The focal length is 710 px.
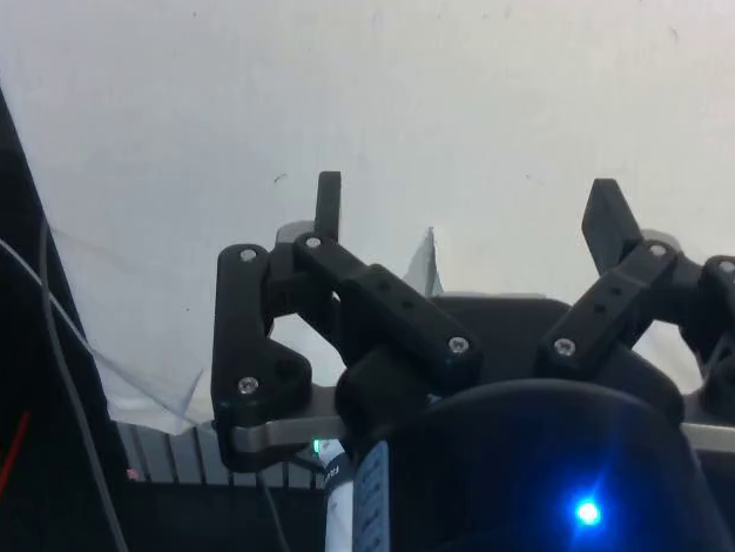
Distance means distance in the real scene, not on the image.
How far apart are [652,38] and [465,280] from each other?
291 millimetres

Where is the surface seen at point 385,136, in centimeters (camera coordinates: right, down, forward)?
(1.6, -12.2, 62.8)

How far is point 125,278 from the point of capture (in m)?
0.760

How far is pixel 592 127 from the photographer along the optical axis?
0.617 metres

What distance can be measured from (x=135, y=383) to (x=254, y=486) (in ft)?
0.968

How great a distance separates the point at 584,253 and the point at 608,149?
0.121m

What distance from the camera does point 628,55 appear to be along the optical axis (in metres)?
0.571

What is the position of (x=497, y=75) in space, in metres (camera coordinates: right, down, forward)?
(0.106, -0.163, 0.585)

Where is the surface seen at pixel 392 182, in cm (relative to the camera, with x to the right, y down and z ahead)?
(2.3, -8.7, 66.2)

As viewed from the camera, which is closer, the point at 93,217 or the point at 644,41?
the point at 644,41

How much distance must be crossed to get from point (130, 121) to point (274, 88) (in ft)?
0.430

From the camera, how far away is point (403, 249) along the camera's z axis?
719mm

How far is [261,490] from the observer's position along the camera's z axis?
109.3cm

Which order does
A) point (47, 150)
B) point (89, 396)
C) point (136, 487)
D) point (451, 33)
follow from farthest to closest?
point (136, 487) → point (89, 396) → point (47, 150) → point (451, 33)

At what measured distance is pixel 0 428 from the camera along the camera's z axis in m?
1.066

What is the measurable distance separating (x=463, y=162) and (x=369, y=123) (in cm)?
9.3

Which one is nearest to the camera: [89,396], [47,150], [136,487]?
[47,150]

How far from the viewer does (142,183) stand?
67.0 centimetres

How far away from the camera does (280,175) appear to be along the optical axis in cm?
66.0

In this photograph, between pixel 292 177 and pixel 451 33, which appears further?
pixel 292 177

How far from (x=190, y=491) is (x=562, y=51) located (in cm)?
83.4

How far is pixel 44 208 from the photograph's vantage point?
693mm

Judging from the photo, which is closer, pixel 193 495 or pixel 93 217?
pixel 93 217
